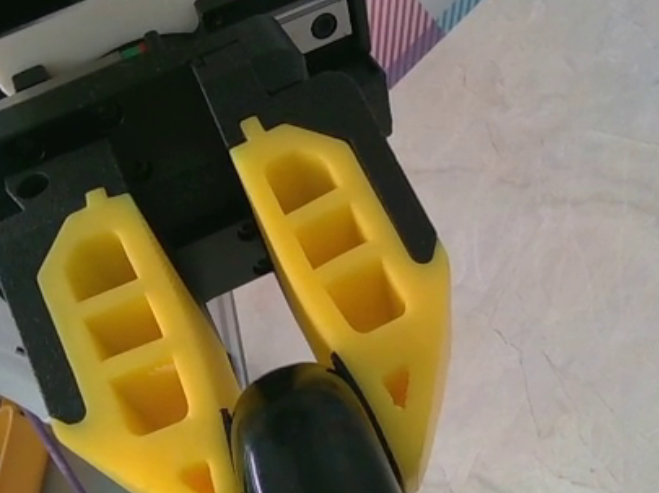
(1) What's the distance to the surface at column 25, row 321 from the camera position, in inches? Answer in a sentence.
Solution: The camera sees the surface at column 25, row 321 at a depth of 4.0 inches.
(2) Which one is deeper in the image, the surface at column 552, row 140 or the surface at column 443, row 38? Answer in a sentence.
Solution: Of the surface at column 443, row 38 and the surface at column 552, row 140, the one sitting further away is the surface at column 443, row 38.
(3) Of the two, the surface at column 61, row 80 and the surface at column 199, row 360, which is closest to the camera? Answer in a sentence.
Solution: Comparing the surface at column 61, row 80 with the surface at column 199, row 360, the nearer to the camera is the surface at column 199, row 360.
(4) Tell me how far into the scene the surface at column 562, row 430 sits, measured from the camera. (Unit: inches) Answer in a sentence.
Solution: The distance from the camera to the surface at column 562, row 430 is 14.4 inches.
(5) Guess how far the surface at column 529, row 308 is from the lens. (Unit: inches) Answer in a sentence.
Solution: The range from the camera to the surface at column 529, row 308 is 16.8 inches.
